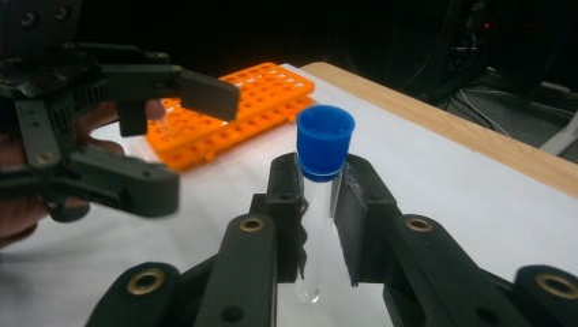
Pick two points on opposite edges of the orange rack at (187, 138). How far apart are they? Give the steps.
True size ~ 23.6 cm
Edge pixels: (150, 144), (311, 83)
Apparent size = sqrt((311 - 150)**2 + (144 - 83)**2) = 172 px
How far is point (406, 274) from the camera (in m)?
0.060
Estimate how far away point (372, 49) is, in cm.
150.5
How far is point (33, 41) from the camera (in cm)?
13.8
